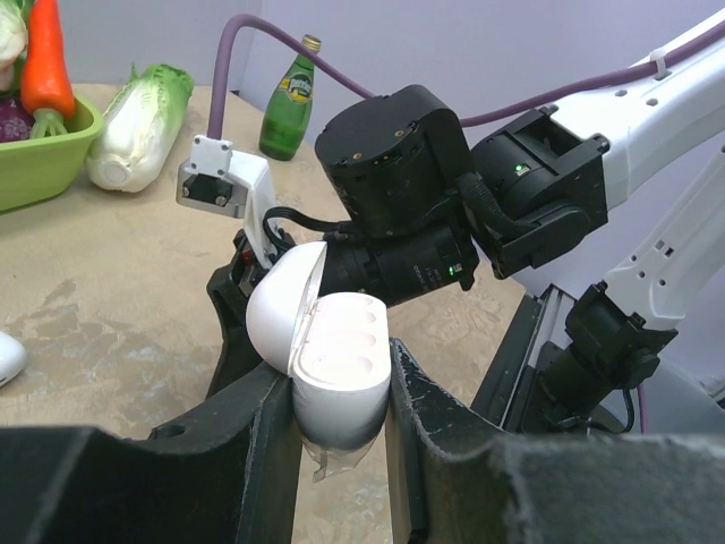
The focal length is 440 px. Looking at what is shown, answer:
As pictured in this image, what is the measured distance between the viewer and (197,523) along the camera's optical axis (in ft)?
0.18

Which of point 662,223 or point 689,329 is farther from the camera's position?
point 689,329

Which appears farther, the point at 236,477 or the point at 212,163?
the point at 212,163

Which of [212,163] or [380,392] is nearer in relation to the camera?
[380,392]

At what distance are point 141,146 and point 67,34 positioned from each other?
29.4 cm

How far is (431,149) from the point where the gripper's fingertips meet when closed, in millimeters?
117

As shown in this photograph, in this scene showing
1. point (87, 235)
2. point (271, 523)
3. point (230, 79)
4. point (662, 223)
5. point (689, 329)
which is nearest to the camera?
point (271, 523)

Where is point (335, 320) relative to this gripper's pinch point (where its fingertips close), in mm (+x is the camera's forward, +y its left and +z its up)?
(-22, 1, 12)

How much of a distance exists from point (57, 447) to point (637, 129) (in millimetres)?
287

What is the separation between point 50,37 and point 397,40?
0.50 metres

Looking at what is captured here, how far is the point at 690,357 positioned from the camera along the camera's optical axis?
2.265 feet

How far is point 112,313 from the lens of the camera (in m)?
0.36

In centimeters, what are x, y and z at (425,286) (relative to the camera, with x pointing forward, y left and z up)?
(26.3, -3.3, -0.6)

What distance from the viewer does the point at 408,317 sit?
526mm

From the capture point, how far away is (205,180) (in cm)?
23.8

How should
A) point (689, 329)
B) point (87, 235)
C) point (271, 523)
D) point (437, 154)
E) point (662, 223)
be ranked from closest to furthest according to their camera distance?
1. point (271, 523)
2. point (437, 154)
3. point (662, 223)
4. point (87, 235)
5. point (689, 329)

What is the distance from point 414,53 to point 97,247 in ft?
1.90

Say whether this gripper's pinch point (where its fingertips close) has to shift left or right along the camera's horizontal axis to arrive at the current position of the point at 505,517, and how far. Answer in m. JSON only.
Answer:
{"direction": "right", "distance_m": 0.018}

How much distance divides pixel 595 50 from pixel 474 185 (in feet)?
1.77

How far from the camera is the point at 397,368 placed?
4.36 inches

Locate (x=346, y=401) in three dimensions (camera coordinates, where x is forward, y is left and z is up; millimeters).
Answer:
(99, 5, -28)

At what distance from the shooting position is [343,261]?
0.26 m

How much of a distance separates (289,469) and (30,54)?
1.665 feet

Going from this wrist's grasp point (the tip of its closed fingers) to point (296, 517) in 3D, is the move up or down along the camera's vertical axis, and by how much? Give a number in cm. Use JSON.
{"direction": "down", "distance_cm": 13.8}

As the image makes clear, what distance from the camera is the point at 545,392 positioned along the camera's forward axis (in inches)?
19.65

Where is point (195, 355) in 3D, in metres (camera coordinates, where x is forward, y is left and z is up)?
(0.361, 0.143, -0.065)

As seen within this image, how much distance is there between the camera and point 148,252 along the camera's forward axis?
1.413 ft
